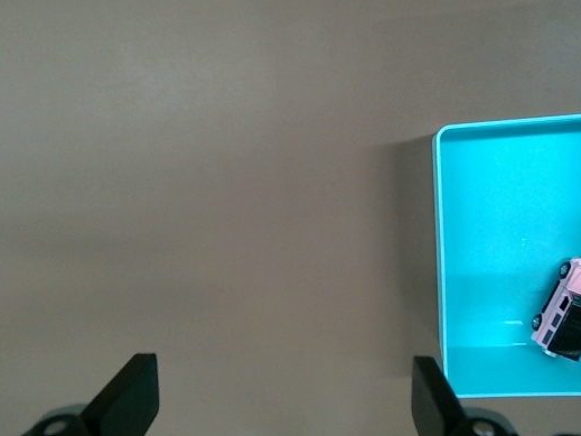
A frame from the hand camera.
the spot at (127, 181) vs the spot at (489, 427), which is further away Answer: The spot at (127, 181)
the spot at (488, 289) vs the spot at (443, 319), which is further away Answer: The spot at (488, 289)
How much distance separates the camera from the spot at (327, 94)? A rough figure will do. Answer: 56 cm
Camera distance of the spot at (541, 298)? A rough figure will do. Answer: 56 cm
What's the distance from my viewpoint to the spot at (61, 158)? A rough figure will do. Answer: 64 cm
If I drew a straight line from the spot at (327, 94) to the spot at (61, 158), how long would it be? A rough figure will do. Answer: 39 cm
Q: distance between the spot at (127, 181) and the spot at (443, 319)? A rough figure will do. Answer: 46 cm
